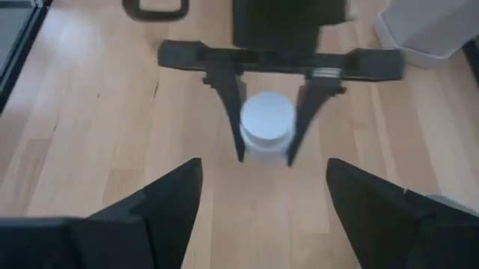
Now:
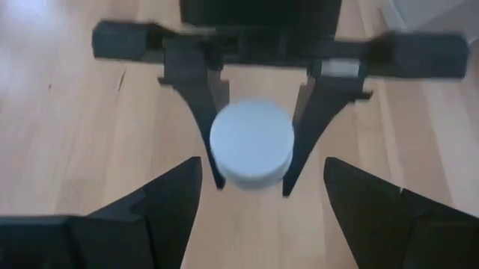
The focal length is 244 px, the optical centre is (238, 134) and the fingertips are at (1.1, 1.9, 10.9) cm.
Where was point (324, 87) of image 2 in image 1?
[314, 85]
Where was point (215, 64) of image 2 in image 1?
[239, 70]
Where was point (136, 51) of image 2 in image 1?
[188, 63]
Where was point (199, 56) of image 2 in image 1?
[230, 64]
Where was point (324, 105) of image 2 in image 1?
[315, 98]
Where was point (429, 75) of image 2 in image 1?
[384, 76]
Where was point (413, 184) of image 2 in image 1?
[405, 175]
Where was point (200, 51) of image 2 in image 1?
[230, 61]
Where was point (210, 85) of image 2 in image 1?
[238, 84]
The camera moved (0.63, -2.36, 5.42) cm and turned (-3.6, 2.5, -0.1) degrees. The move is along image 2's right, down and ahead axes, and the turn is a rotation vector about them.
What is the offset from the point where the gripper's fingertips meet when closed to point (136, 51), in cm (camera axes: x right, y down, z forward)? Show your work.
Same point in image 1: (188, 63)
Lens distortion: small
With the camera's turn undone = (188, 63) rotated by (3.6, -2.5, 0.1) degrees = (176, 45)
Disparity in x = 176 − 136 = 40 px
Pixels from centre = 176 − 238 = -62 px
Depth = (focal length × move right − pixels from centre × move ahead) / disparity = (244 × 0.63 − (-62) × 5.42) / 40 = (153.72 − (-336.04)) / 40 = 489.76 / 40 = 12.2 cm
Right of the camera = (x − centre x) × depth / focal length = (136 − 238) × 12.2 / 244 = -5.1 cm
Down from the camera = (y − centre y) × depth / focal length = (51 − 134) × 12.2 / 244 = -4.1 cm
From the fingertips = (right, down, depth) − fingertips = (-5.1, -4.1, 12.2) − (1.1, 1.9, 10.9) = (-6.2, -6.0, 1.3) cm
Between the fingers? no
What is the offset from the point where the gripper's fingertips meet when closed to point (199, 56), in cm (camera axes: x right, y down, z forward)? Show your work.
Same point in image 1: (230, 64)
Lens distortion: small
With the camera's turn undone = (230, 64) rotated by (3.6, -2.5, 0.1) degrees = (219, 47)
Disparity in x = 219 − 199 = 20 px
Pixels from centre = 219 − 238 = -19 px
Depth = (focal length × move right − pixels from centre × move ahead) / disparity = (244 × 0.63 − (-19) × 5.42) / 20 = (153.72 − (-102.98)) / 20 = 256.7 / 20 = 12.8 cm
Right of the camera = (x − centre x) × depth / focal length = (199 − 238) × 12.8 / 244 = -2.0 cm
Down from the camera = (y − centre y) × depth / focal length = (56 − 134) × 12.8 / 244 = -4.1 cm
From the fingertips = (right, down, depth) − fingertips = (-2.0, -4.1, 12.8) − (1.1, 1.9, 10.9) = (-3.1, -6.0, 1.9) cm
Between the fingers? no
